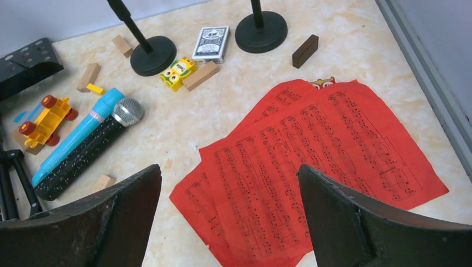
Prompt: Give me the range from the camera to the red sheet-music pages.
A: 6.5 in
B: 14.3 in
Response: B

